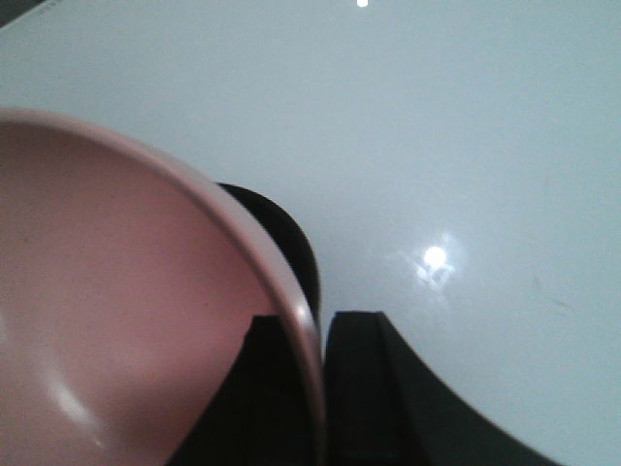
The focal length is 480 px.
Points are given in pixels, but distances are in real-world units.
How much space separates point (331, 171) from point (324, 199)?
31mm

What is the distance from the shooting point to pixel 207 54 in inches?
20.48

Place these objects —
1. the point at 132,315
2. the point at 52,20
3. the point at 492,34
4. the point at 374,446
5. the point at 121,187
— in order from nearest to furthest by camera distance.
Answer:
the point at 374,446
the point at 121,187
the point at 132,315
the point at 492,34
the point at 52,20

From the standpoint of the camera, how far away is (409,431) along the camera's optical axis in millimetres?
76

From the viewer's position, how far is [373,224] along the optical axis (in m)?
0.374

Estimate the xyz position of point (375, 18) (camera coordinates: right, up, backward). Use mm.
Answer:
(75, 221, -524)

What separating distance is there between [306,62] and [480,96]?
0.581ft

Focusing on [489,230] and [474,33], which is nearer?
[489,230]

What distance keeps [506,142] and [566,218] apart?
3.34 inches

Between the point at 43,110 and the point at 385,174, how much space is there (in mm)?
359

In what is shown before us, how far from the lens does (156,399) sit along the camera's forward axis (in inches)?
5.91

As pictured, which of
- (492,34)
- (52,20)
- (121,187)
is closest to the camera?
(121,187)

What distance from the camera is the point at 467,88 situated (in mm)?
452

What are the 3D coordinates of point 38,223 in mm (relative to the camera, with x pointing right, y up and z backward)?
(-78, -1, -140)

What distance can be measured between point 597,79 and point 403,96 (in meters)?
0.175

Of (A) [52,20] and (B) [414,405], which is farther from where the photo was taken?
(A) [52,20]

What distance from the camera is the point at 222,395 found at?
0.085 meters

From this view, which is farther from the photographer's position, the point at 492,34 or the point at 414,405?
the point at 492,34

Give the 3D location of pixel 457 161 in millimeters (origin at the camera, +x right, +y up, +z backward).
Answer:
(127, 51, -405)

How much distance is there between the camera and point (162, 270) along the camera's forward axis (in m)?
0.146

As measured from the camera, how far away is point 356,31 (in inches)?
20.30

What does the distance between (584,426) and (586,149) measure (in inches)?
8.79

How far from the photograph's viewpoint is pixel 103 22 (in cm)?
57.3
